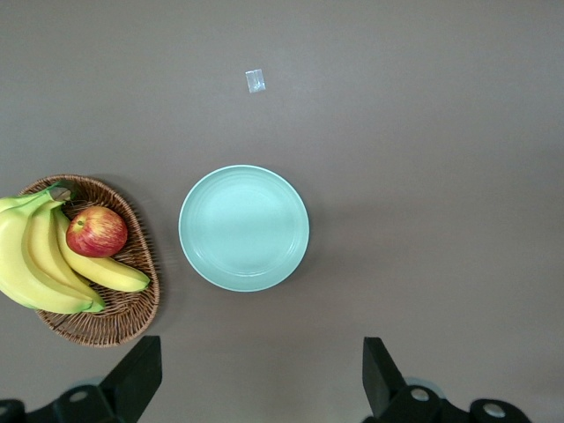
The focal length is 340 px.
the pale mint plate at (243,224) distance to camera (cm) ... 53.7
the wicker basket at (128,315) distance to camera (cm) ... 55.5
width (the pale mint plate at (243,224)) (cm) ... 19.7
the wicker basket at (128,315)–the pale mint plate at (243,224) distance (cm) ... 24.4
